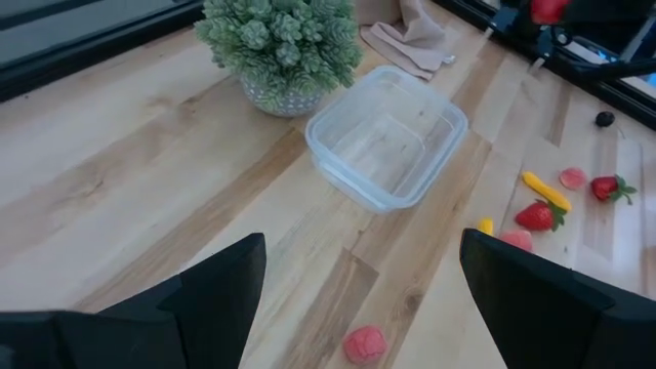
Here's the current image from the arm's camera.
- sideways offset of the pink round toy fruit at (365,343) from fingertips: Right: 14 millimeters.
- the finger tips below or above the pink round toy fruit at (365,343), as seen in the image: Above.
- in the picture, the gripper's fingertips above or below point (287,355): Above.
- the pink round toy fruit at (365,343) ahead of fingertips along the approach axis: 89 millimeters.
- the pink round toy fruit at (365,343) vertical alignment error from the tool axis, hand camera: Down: 131 millimeters.
